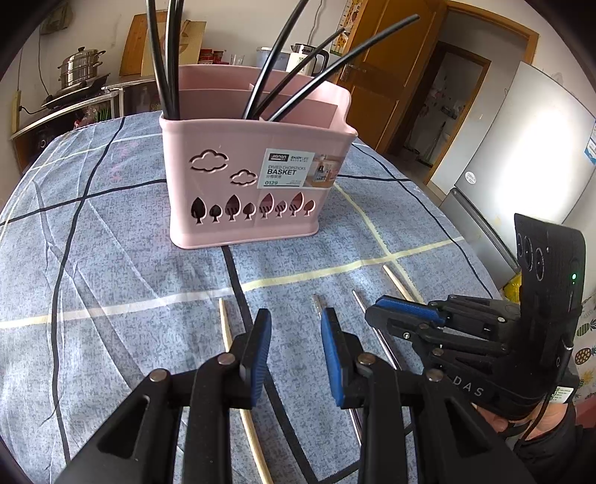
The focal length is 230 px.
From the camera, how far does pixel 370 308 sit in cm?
16.5

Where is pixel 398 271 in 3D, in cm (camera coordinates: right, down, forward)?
(11.2, 1.6, 22.7)

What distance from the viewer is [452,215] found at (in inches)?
33.13

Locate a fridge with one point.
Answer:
(522,160)

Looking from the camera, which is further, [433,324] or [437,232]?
[437,232]

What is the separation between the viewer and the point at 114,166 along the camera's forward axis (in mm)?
221

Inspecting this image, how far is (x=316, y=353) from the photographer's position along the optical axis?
0.153 meters

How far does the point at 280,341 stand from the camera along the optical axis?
5.94 inches

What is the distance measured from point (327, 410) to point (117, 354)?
0.478 feet

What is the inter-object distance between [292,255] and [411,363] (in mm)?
143

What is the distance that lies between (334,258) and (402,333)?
0.098 meters

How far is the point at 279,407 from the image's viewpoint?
4.78 inches

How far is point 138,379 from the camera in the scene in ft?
0.342

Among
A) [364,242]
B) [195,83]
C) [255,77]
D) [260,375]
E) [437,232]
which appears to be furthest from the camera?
[437,232]

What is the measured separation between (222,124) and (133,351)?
0.155m

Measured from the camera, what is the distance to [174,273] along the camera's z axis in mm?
159

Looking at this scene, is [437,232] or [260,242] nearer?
[260,242]

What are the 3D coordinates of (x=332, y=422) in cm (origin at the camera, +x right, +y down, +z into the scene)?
(2.5, 11.0, 12.1)

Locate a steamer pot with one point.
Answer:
(80, 69)
